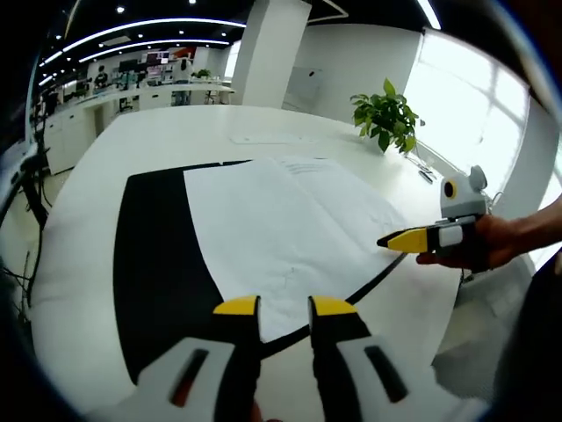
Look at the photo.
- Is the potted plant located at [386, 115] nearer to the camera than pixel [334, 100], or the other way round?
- The potted plant located at [386, 115].
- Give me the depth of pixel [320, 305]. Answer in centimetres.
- 9.2 cm.
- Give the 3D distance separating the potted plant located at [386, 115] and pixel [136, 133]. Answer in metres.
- 1.012 m.
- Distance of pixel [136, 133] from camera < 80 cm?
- Yes.
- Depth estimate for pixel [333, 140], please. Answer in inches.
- 28.0 in.
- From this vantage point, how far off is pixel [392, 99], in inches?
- 25.8 in.
